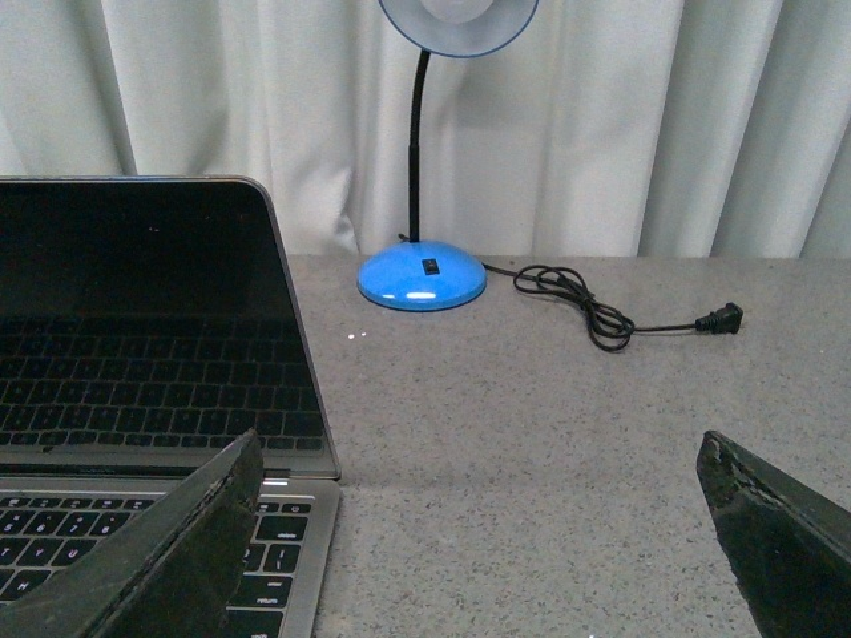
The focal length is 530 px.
Q: What's the remaining forward stroke to the laptop @ (137, 386) in centimeters?
A: About 15.1 centimetres along the axis.
Q: Relative to my gripper, is the laptop @ (137, 386) on the left or the right?
A: It's left for the laptop @ (137, 386).
